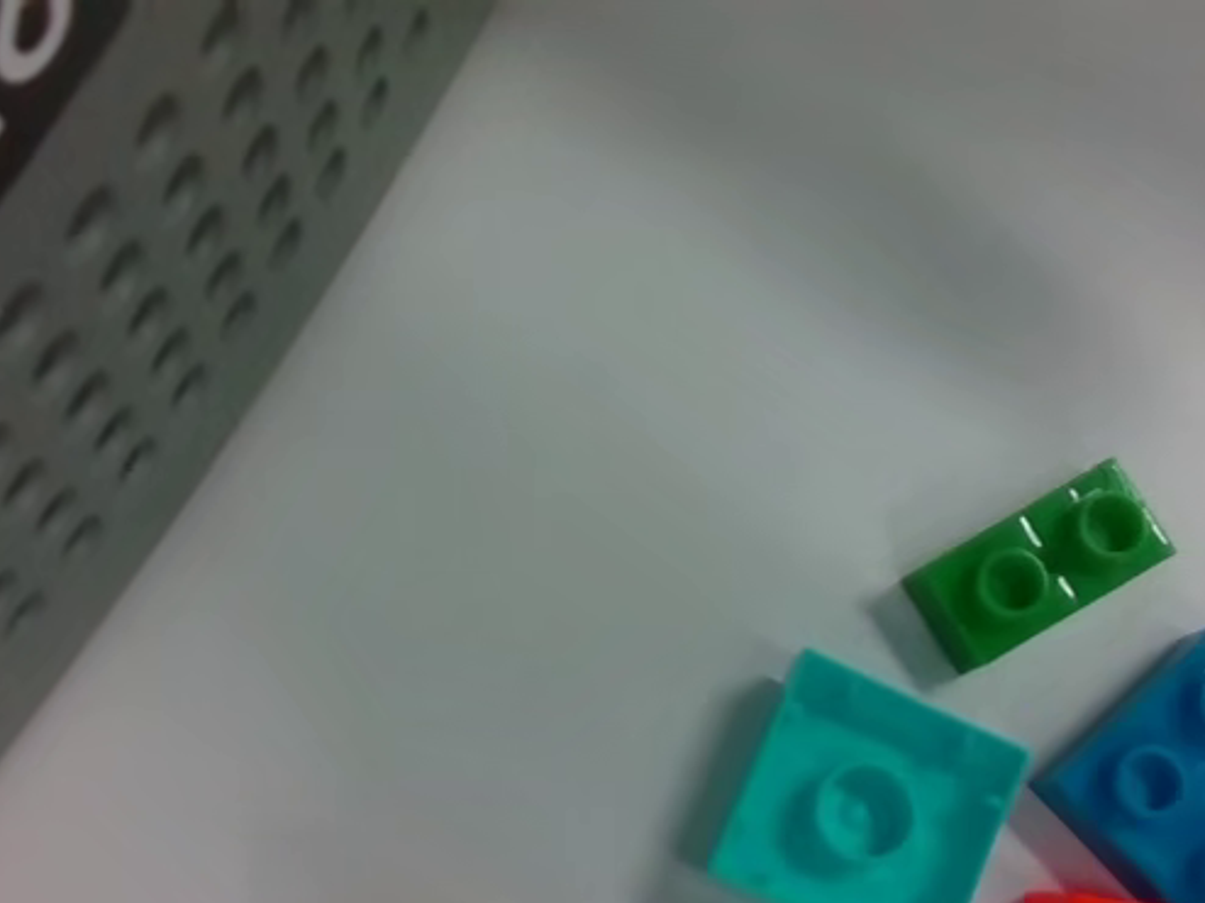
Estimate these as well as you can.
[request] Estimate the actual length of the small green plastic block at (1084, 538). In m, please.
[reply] It's 0.032 m long.
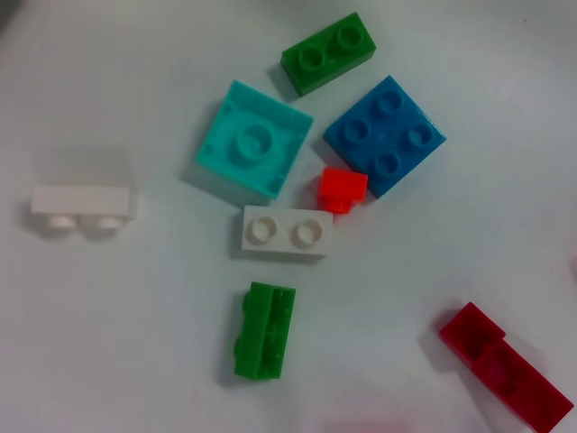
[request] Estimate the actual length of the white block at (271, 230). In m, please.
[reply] It's 0.030 m long.
